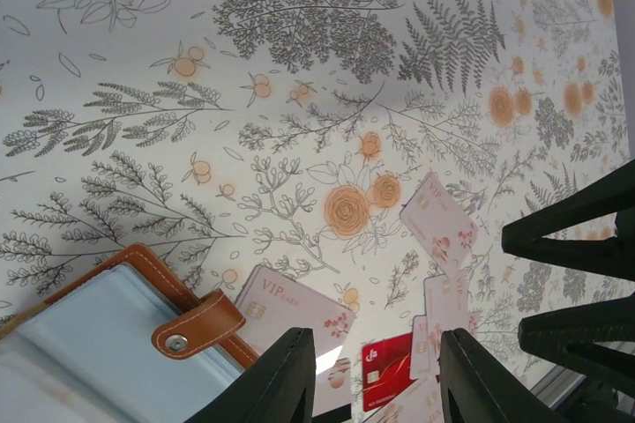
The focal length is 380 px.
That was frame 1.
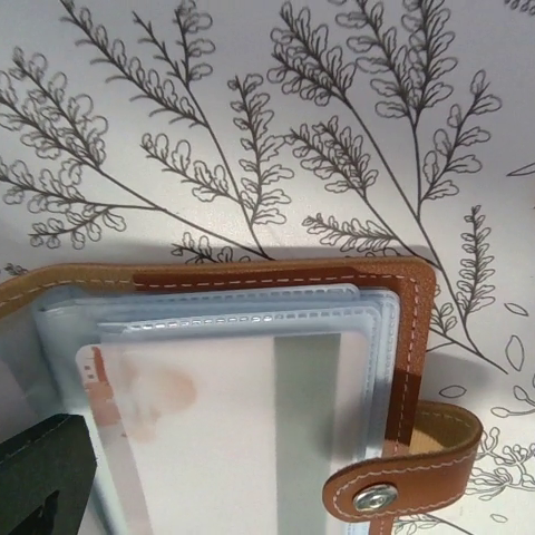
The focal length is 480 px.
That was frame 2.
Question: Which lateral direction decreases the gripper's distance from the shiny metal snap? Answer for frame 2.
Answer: right

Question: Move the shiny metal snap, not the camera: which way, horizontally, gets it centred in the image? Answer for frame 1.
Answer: right

